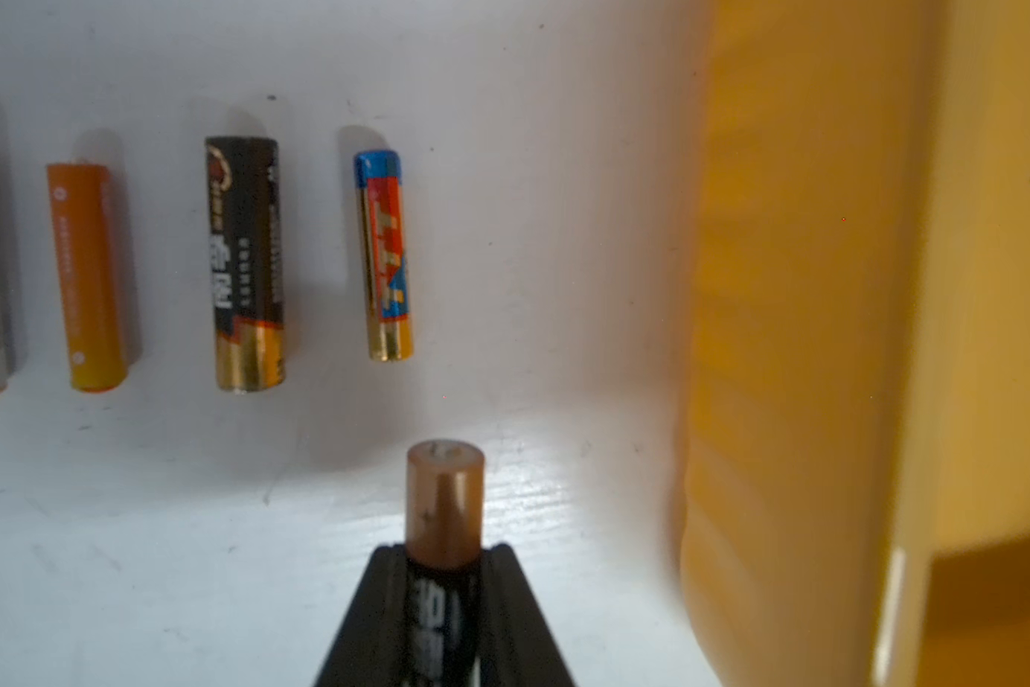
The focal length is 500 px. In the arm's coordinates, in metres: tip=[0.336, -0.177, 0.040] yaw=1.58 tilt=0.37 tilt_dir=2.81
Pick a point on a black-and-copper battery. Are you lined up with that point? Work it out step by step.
Black-and-copper battery: at (443, 499)
Spot straight below the gripper: (447, 564)
Offset right in the image ≈ -0.002 m
Offset up in the image ≈ 0.019 m
Image right, in the arm's axes = (cos(yaw), sin(yaw)) = (cos(1.58), sin(1.58)) = (-0.009, 1.000)
Image up, in the arm's axes = (-sin(yaw), cos(yaw)) = (-1.000, -0.009)
Move = offset right · image right + offset up · image up = -0.002 · (-0.009, 1.000) + 0.019 · (-1.000, -0.009) = (-0.019, -0.002) m
Goal = tip + move = (0.336, -0.177) + (-0.019, -0.002) = (0.317, -0.179) m
Distance to move = √((-0.019)² + (-0.002)²) = 0.019 m
Lined up (within 0.02 m)? 0.019 < 0.02, so yes
